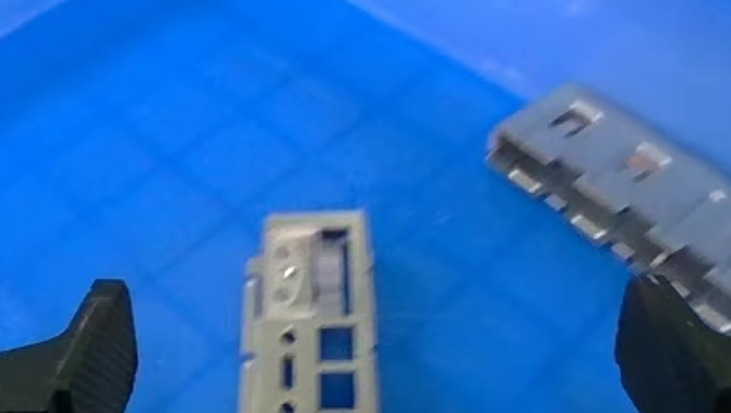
Depth estimate for the surface at (559, 393), please. Roughly is fine. Spell it out.
Two hundred eleven millimetres.
In this image, which is closer: the surface at (665, 380) or the surface at (360, 377)?
The surface at (665, 380).
Find the difference in distance from the camera, the surface at (136, 259) versus the surface at (74, 391). Roughly is fine. Spell it out.
One hundred twenty millimetres.
how far away is the surface at (96, 155) from the camera in this shot
Roughly is fine. Spell it out.
Two hundred sixty-seven millimetres.
